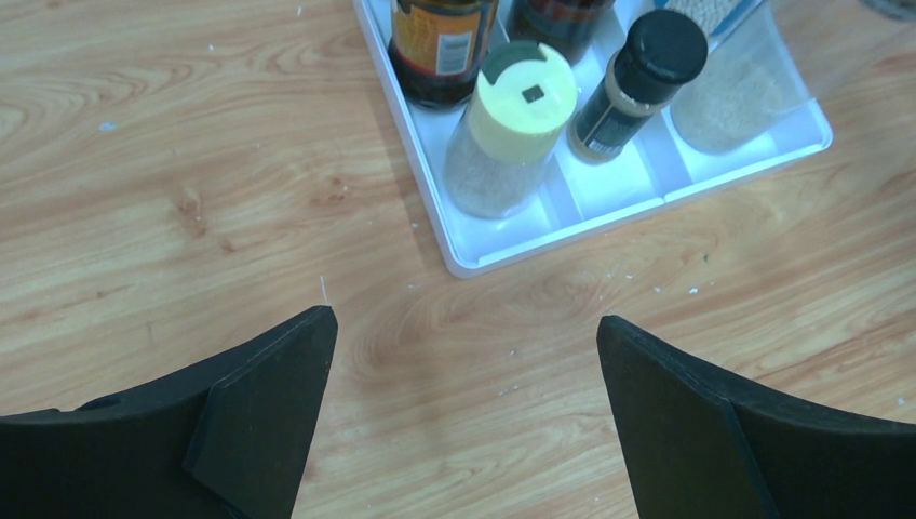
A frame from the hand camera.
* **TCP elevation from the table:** 0.15 metres.
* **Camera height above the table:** 0.30 metres.
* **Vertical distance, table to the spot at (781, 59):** 0.10 metres.
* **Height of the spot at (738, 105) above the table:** 0.05 metres.
